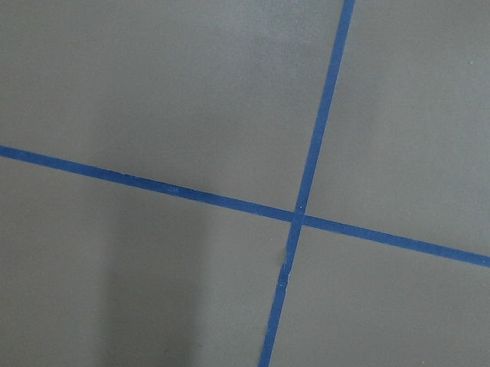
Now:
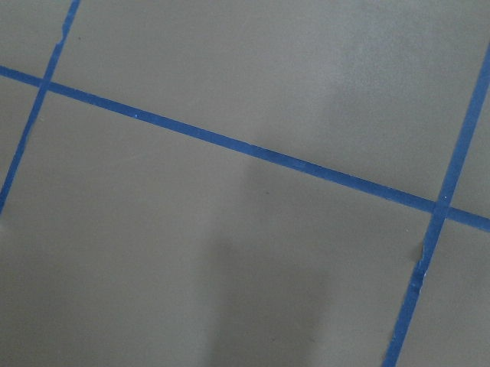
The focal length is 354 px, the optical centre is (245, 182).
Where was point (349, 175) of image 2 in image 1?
[218, 195]
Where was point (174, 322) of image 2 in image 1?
[68, 353]
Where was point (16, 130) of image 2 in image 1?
out of view
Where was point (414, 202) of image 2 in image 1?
[275, 214]
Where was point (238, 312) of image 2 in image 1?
[129, 333]
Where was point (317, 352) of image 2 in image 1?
[205, 355]
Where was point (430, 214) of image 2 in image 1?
[289, 223]
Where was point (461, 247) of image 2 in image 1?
[315, 248]
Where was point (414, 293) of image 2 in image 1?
[282, 292]
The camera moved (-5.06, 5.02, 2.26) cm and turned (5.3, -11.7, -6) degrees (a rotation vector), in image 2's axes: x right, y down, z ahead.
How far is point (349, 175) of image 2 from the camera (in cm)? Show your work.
In image 1: (218, 195)
Lens distortion: small
Without the rotation = (218, 195) rotated by (-5.3, 11.7, 6) degrees = (288, 229)
Disparity in x = 288 − 349 = -61 px
Pixels from centre = 288 − 245 = 43 px
Depth = (focal length × move right − pixels from centre × move ahead) / disparity = (354 × (-5.06) − 43 × 2.26) / (-61) = (-1791.24 − 97.18) / (-61) = -1888.42 / (-61) = 31.0 cm
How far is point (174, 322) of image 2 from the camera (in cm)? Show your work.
In image 1: (68, 353)
Lens distortion: small
Without the rotation = (68, 353) rotated by (-5.3, 11.7, 6) degrees = (128, 364)
Disparity in x = 128 − 174 = -46 px
Pixels from centre = 128 − 245 = -117 px
Depth = (focal length × move right − pixels from centre × move ahead) / disparity = (354 × (-5.06) − (-117) × 2.26) / (-46) = (-1791.24 − (-264.42)) / (-46) = -1526.82 / (-46) = 33.2 cm
